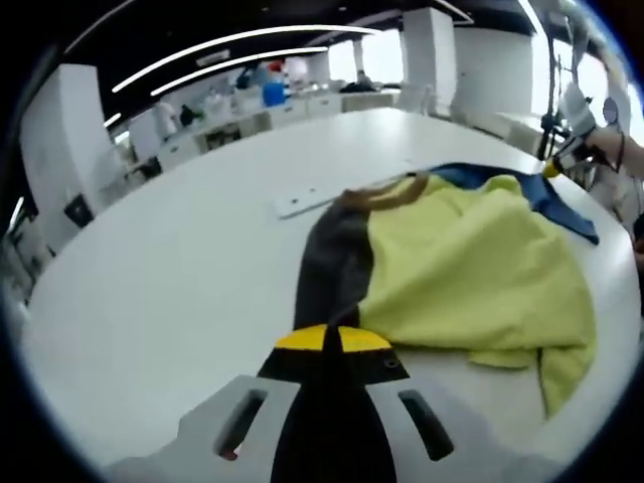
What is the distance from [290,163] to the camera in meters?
0.41

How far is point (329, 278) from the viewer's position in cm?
16.7

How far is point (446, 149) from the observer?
1.365 feet

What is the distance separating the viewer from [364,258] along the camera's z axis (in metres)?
0.18

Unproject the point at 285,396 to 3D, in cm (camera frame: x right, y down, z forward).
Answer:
(-1.5, 5.2, 5.5)

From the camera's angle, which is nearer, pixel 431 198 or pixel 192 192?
pixel 431 198

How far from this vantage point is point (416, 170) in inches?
13.06

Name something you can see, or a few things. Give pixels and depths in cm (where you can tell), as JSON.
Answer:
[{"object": "blue panel", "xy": [523, 186]}, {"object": "tri-colour garment", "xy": [454, 272], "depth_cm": 12.6}, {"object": "brown collar", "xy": [387, 193], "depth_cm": 26.8}, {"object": "dark charcoal sleeve", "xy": [333, 267], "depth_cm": 17.5}, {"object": "large round white table", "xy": [161, 272], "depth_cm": 21.3}]

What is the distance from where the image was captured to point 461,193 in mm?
256

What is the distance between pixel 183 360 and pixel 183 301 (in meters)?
0.07

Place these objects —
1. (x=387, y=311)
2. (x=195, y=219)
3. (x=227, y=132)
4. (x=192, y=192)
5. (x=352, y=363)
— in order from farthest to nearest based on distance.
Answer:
(x=227, y=132), (x=192, y=192), (x=195, y=219), (x=387, y=311), (x=352, y=363)

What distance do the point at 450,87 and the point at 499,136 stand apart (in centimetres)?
134.0

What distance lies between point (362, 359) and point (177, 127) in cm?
437.2

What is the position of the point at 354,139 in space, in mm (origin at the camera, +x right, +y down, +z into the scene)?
(62, -246, 497)

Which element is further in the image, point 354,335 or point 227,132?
point 227,132

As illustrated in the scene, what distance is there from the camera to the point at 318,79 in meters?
4.67

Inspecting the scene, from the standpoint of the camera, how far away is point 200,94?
394.6 cm

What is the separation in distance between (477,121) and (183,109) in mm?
6816
